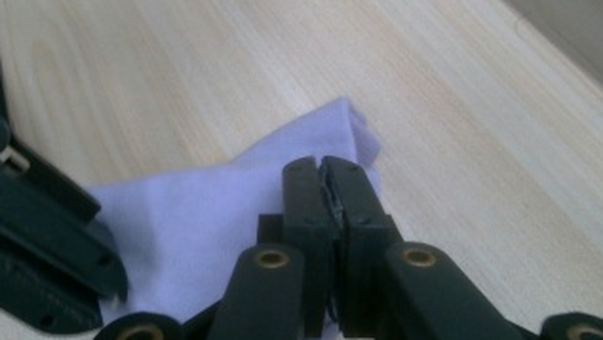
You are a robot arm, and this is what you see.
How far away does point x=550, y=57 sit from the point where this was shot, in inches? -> 6.1 inches.
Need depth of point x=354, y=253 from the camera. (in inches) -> 2.9 inches.
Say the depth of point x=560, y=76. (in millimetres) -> 151 millimetres.
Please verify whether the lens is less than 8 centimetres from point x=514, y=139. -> No.
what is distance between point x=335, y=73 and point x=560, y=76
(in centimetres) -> 8.0 centimetres.
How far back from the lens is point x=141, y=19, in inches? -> 6.6 inches.
